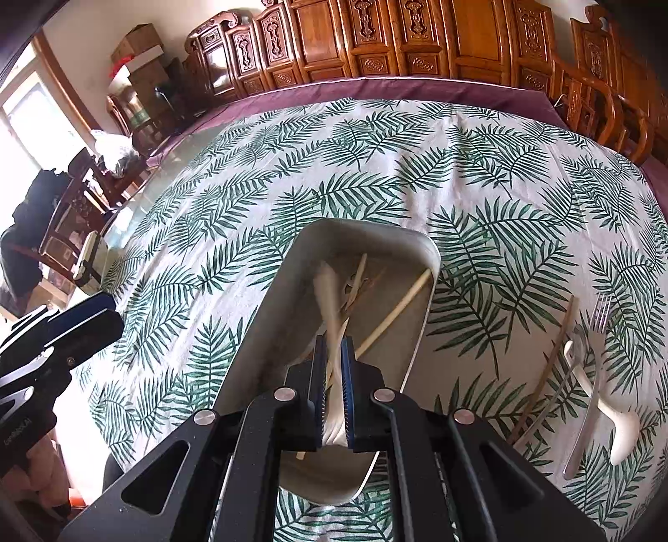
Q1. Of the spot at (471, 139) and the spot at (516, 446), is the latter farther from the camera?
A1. No.

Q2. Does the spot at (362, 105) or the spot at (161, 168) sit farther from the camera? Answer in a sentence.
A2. Checking the spot at (362, 105) against the spot at (161, 168), the farther from the camera turns out to be the spot at (161, 168).

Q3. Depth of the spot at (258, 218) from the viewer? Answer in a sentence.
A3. The camera is separated from the spot at (258, 218) by 0.333 m.

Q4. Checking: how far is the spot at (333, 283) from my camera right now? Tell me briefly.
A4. The spot at (333, 283) is at a depth of 0.243 m.

